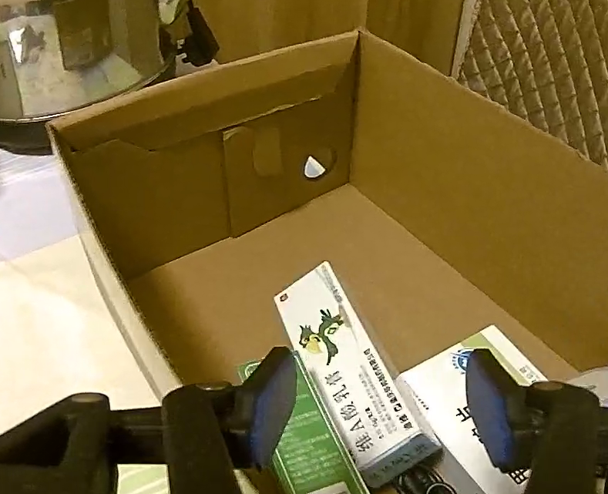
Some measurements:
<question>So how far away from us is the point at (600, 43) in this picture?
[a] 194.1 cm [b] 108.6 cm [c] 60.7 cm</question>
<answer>[c]</answer>
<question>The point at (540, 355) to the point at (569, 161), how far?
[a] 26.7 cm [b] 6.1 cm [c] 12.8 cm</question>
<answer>[c]</answer>
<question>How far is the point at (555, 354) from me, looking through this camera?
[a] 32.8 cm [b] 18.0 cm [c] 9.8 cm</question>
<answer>[a]</answer>
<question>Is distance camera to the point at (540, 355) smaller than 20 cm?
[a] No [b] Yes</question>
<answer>[a]</answer>
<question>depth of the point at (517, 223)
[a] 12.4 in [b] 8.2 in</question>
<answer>[a]</answer>
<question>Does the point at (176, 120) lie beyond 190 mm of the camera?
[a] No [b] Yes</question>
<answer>[b]</answer>
